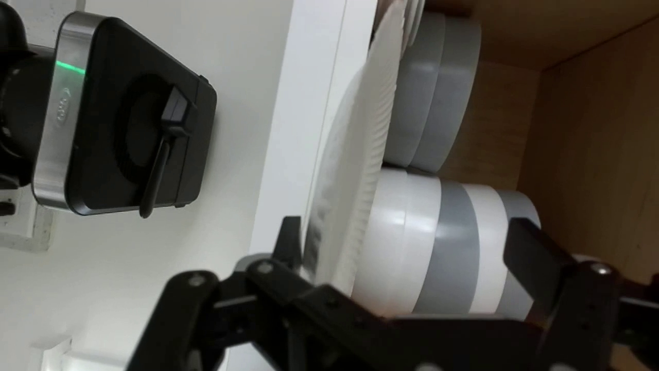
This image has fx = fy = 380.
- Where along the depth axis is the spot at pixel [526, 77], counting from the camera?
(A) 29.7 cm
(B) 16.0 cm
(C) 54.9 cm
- (C) 54.9 cm
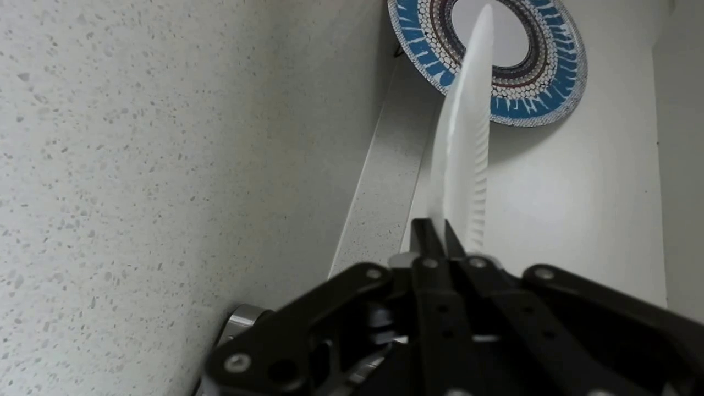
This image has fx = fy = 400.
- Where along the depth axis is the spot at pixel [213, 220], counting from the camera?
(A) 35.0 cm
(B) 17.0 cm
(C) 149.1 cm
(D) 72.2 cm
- (A) 35.0 cm
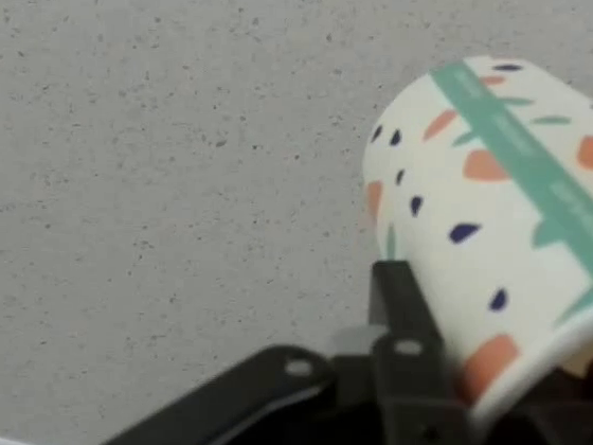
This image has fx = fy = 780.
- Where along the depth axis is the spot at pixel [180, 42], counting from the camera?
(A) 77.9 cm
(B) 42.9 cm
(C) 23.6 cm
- (B) 42.9 cm
